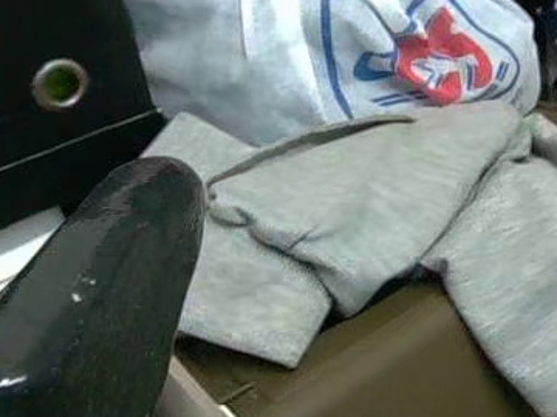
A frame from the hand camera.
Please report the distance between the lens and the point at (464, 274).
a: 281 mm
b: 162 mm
a
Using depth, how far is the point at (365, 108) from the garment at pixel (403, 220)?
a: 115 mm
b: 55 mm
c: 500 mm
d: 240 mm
a
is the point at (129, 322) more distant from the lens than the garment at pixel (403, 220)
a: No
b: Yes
a
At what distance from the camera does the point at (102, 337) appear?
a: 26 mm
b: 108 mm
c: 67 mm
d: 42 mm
c
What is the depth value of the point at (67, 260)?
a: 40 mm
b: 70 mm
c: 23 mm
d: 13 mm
b
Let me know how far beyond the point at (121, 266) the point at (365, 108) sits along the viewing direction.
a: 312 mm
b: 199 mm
a
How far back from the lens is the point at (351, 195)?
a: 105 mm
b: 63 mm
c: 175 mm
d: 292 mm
d
